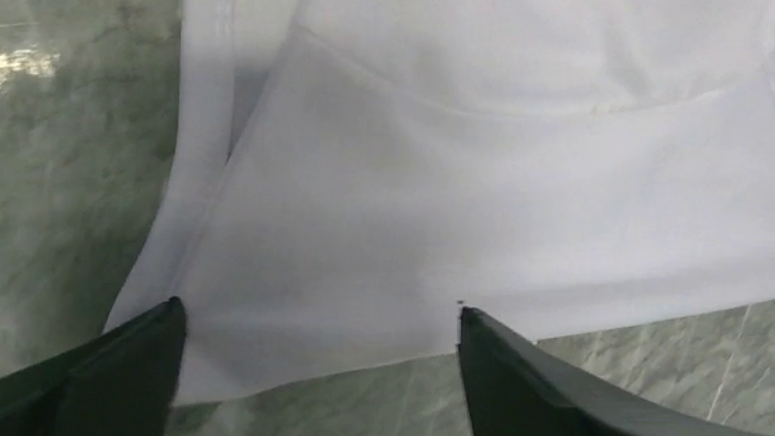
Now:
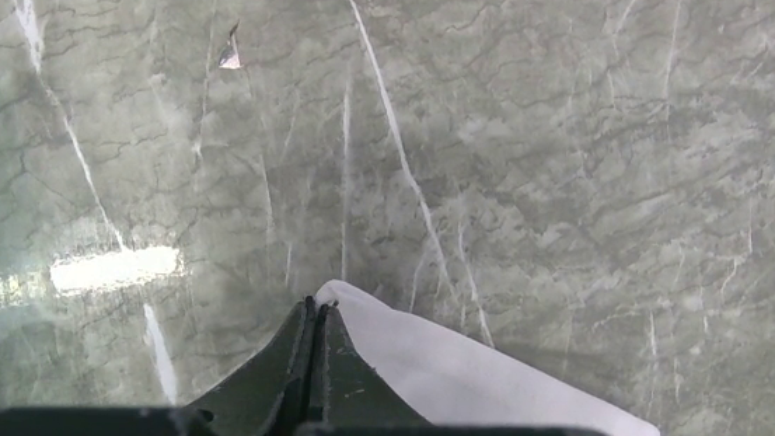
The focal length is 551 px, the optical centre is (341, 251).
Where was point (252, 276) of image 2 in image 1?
out of view
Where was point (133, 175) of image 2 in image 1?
out of view
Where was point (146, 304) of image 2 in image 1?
out of view
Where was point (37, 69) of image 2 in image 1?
out of view
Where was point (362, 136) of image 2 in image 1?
out of view
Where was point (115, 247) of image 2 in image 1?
out of view
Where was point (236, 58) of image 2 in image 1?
out of view
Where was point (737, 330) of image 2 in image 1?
out of view
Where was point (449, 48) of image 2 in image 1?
out of view
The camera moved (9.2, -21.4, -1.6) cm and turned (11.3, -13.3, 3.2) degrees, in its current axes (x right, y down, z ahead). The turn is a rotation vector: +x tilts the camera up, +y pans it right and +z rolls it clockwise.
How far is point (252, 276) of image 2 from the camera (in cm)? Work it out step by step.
Match in image 1: out of view, so can't triangulate
Depth: about 18.0 cm
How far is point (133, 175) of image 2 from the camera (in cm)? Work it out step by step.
Match in image 1: out of view, so can't triangulate
Depth: about 17.2 cm
